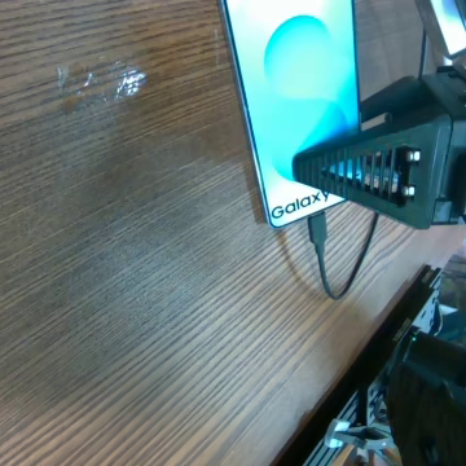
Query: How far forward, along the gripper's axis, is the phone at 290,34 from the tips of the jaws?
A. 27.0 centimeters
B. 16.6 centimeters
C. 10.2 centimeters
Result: B
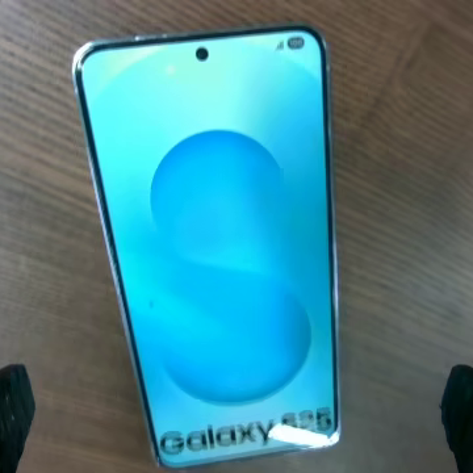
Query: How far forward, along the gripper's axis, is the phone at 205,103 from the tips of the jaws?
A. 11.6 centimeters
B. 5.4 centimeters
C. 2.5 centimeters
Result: B
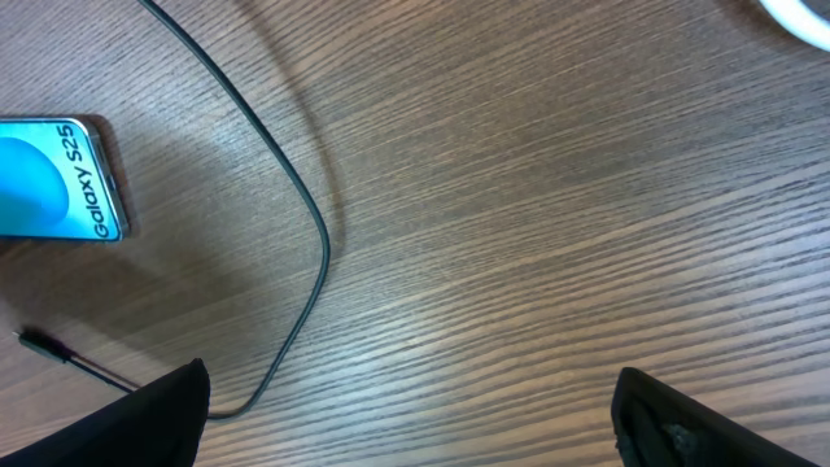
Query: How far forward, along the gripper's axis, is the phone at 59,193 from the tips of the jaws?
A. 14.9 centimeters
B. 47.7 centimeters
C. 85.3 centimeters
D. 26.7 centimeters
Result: A
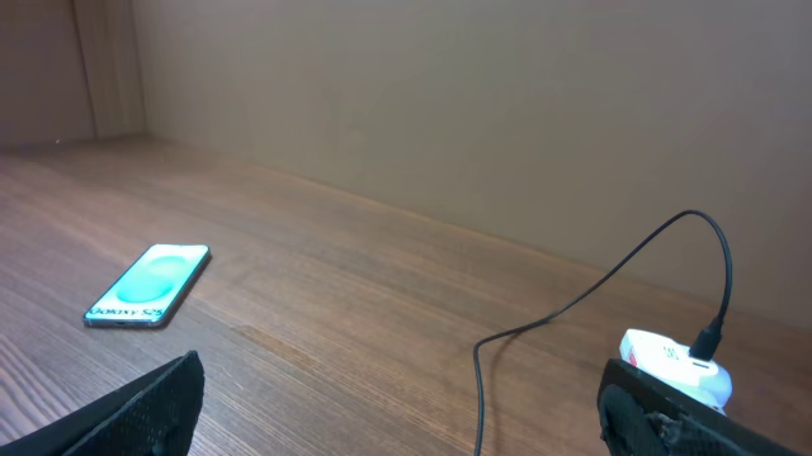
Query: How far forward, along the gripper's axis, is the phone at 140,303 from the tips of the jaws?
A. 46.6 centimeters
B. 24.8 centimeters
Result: B
